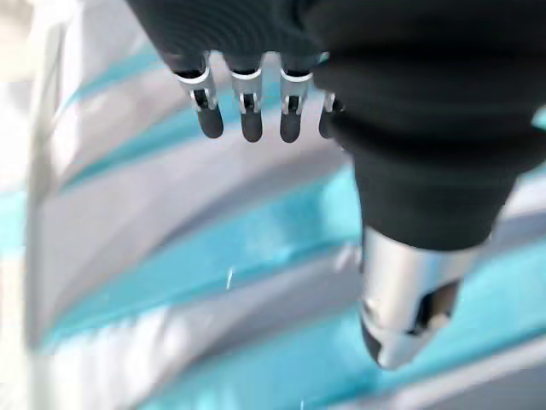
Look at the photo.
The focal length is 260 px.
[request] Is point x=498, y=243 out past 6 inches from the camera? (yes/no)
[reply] No
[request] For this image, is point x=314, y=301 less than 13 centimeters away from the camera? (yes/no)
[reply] Yes
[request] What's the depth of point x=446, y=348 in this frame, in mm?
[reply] 86 millimeters
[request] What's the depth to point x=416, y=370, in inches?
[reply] 3.4 inches
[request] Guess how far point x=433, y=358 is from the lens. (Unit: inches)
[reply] 3.4 inches
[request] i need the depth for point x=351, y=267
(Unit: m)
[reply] 0.103 meters
